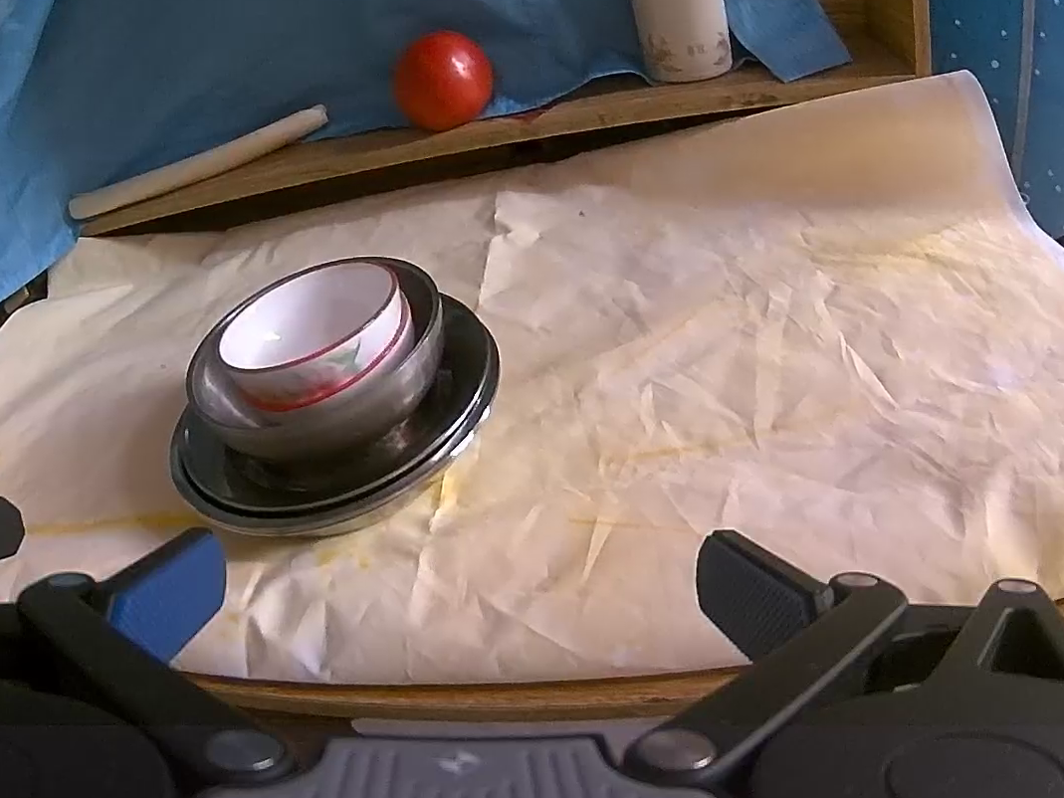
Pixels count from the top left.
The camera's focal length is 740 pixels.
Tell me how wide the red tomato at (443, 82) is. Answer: 2.7 inches
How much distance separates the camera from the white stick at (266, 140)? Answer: 21.7 inches
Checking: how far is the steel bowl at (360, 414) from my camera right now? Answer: 11.7 inches
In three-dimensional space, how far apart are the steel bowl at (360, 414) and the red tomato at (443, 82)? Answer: 10.7 inches
